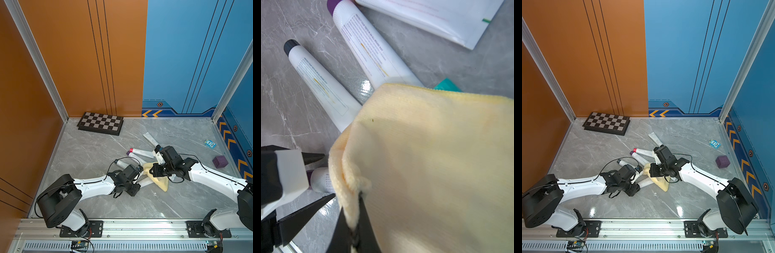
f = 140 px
By my estimate, the pale yellow cloth at (451,164) is 136 mm from the camera.
The straight-line distance between the spot at (488,244) and the pale yellow cloth at (451,164) is 56 mm.
The range from the camera to the spot at (488,244) is 128 mm.
From where the picture was taken, the spot at (475,153) is about 134 mm away.
Measured from the camera, the spot at (268,111) is 251 mm away.
